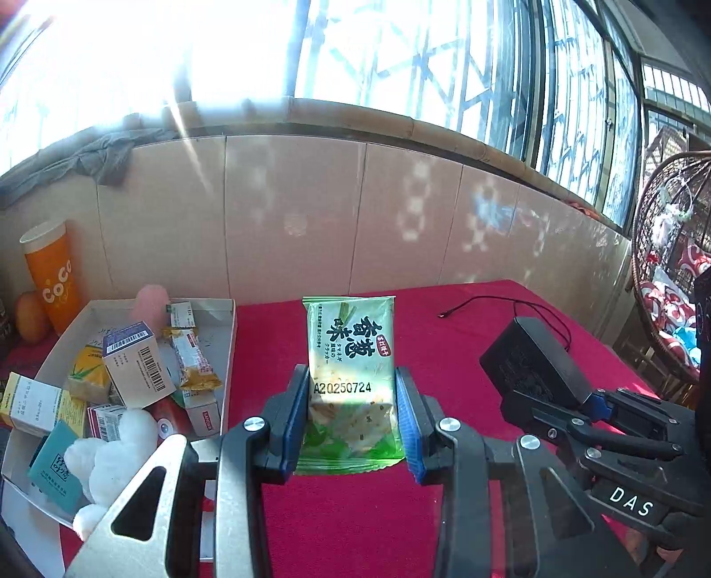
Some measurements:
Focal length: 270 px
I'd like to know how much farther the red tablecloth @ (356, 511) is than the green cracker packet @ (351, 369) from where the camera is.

~5.3 centimetres

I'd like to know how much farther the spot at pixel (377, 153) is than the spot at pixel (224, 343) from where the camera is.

~5.1 centimetres

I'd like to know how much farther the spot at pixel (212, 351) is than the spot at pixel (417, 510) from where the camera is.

~12.8 centimetres

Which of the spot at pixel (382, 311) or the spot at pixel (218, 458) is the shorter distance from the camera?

the spot at pixel (218, 458)

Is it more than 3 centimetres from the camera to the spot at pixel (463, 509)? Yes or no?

yes

